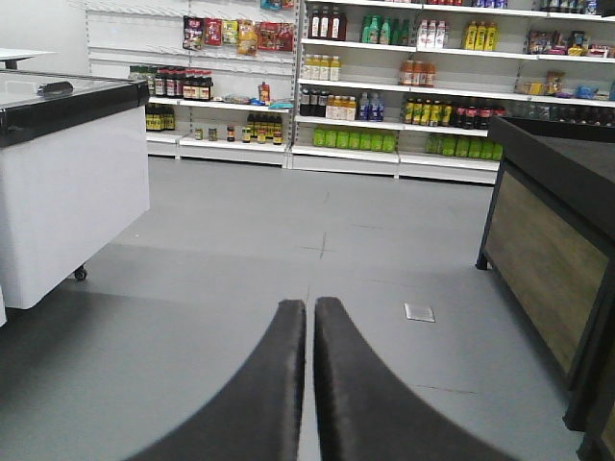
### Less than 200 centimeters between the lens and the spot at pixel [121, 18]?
no

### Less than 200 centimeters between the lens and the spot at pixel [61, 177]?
yes

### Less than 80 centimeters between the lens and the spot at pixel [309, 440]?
no

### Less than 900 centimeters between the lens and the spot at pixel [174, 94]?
yes

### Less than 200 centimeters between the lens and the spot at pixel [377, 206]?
no

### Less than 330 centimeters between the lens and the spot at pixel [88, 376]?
yes

